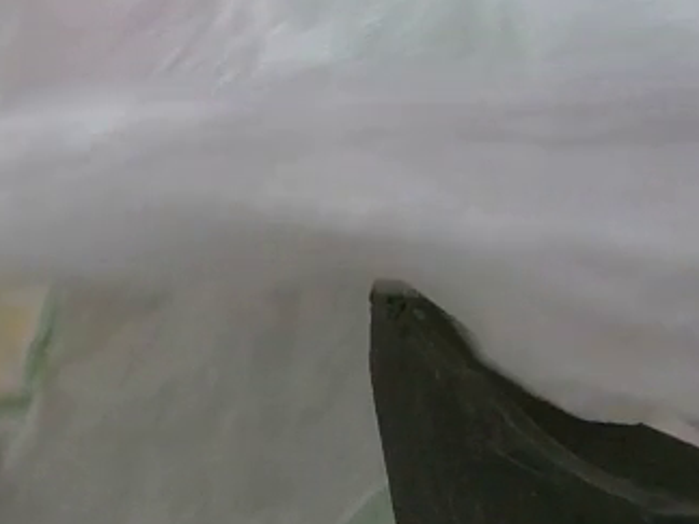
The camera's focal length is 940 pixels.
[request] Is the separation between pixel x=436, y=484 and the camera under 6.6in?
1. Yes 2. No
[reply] 1.
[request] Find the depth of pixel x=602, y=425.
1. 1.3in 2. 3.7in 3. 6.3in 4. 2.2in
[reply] 2.
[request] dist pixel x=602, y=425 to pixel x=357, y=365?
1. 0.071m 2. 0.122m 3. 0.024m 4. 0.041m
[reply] 2.
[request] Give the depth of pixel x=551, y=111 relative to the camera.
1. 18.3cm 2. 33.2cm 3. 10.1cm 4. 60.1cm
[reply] 1.
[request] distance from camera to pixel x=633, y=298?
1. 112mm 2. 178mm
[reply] 2.
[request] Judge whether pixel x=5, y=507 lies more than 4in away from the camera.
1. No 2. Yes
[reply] 2.
